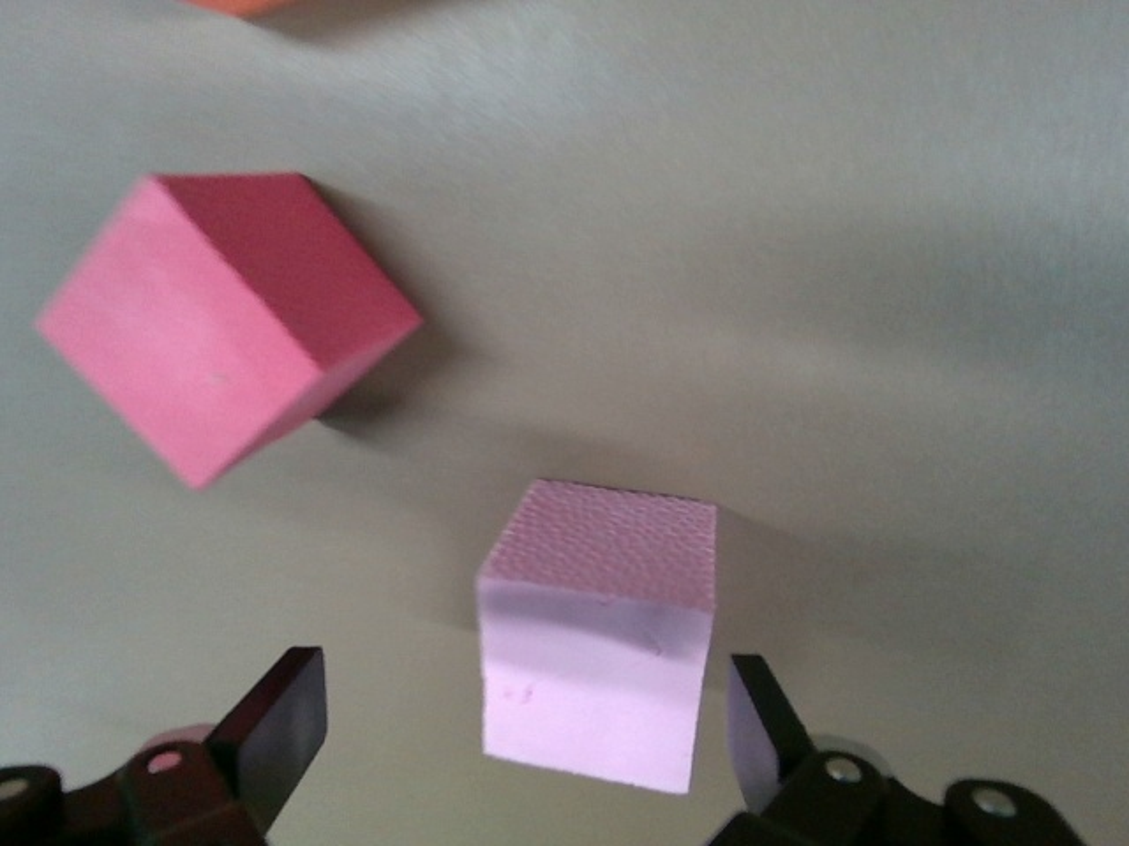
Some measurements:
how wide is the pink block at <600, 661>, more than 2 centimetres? Yes
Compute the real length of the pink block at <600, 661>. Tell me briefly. Approximately 8.4 centimetres.
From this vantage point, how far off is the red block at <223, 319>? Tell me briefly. The red block at <223, 319> sits about 16.6 centimetres away.
